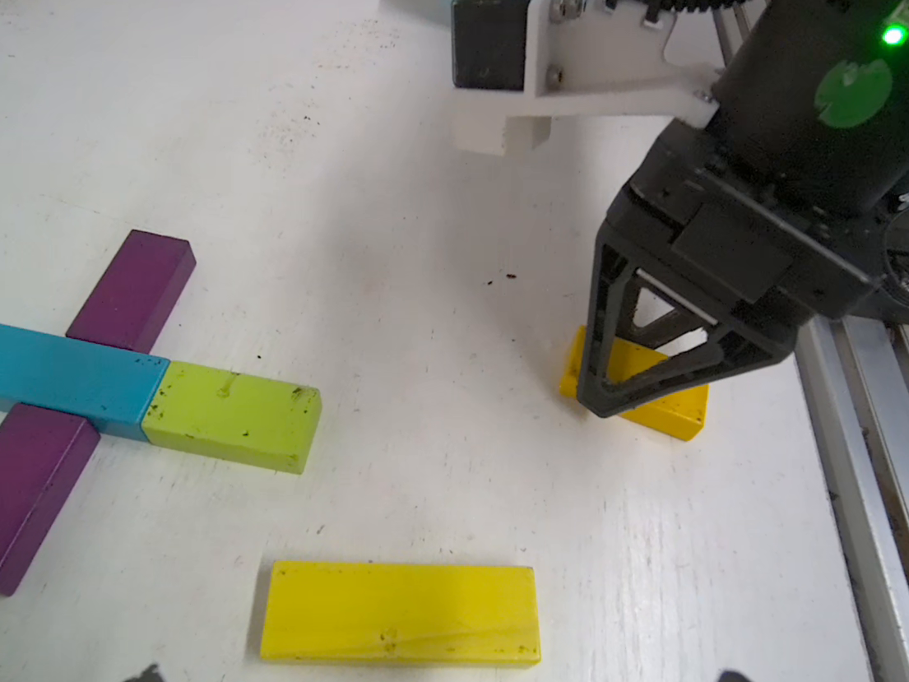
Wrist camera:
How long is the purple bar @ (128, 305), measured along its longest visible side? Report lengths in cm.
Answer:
5.5 centimetres
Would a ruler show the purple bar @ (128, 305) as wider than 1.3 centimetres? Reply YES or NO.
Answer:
YES
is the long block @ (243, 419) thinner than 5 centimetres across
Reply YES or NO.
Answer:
YES
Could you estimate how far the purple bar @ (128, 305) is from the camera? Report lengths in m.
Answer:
0.236 metres
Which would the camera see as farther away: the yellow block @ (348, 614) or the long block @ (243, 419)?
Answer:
the long block
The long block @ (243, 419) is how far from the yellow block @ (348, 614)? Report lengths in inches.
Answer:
3.1 inches
